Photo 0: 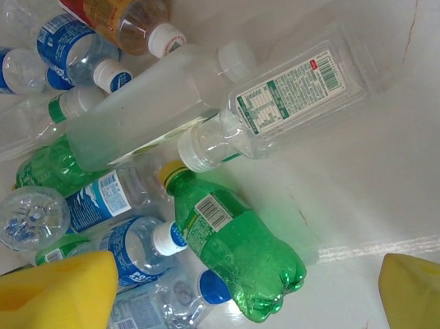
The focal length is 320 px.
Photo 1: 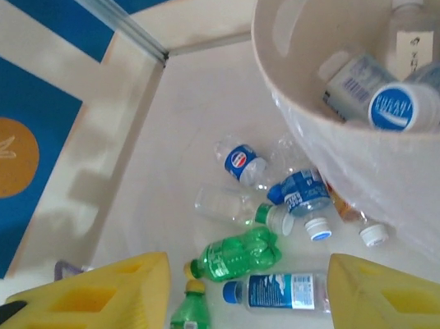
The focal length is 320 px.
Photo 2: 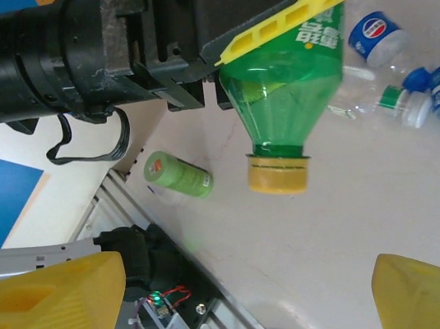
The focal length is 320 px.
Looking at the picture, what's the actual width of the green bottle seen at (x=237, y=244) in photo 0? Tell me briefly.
The green bottle seen at (x=237, y=244) in photo 0 is approximately 0.059 m in width.
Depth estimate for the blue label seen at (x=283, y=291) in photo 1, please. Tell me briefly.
Measured from the camera, the blue label seen at (x=283, y=291) in photo 1 is 0.406 m away.
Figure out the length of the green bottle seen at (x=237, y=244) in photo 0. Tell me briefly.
End to end, the green bottle seen at (x=237, y=244) in photo 0 spans about 0.152 m.
